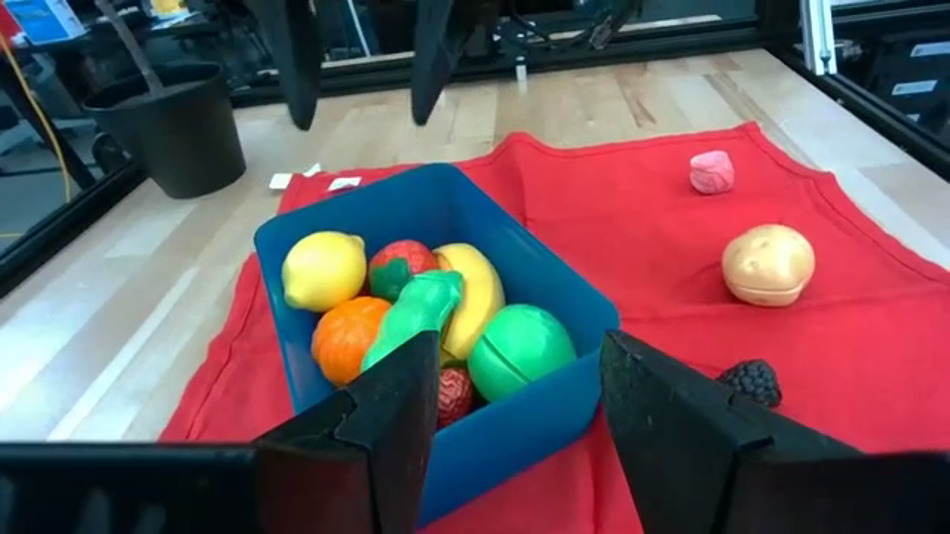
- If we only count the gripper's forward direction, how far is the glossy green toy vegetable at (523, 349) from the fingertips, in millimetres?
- 87 millimetres
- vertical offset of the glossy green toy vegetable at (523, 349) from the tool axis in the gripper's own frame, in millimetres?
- 47 millimetres down
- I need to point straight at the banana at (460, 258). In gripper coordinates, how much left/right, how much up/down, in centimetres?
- 2.1 centimetres left, 3.4 centimetres down
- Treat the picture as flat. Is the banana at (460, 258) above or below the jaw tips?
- above
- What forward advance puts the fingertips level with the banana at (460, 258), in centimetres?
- 17.1 centimetres
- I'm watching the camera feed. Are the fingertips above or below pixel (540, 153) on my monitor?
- below
